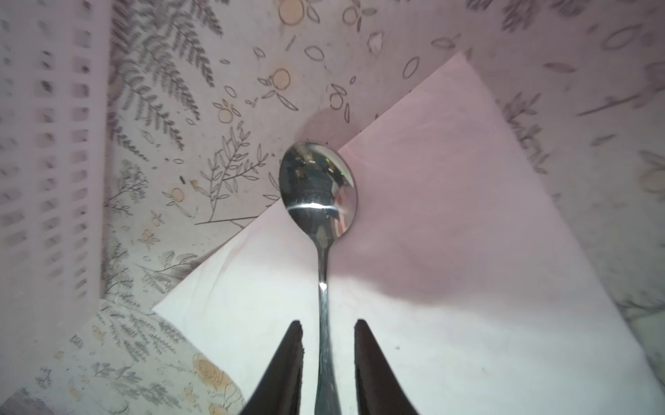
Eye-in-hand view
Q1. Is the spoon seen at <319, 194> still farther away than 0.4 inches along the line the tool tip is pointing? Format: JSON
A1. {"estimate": true}

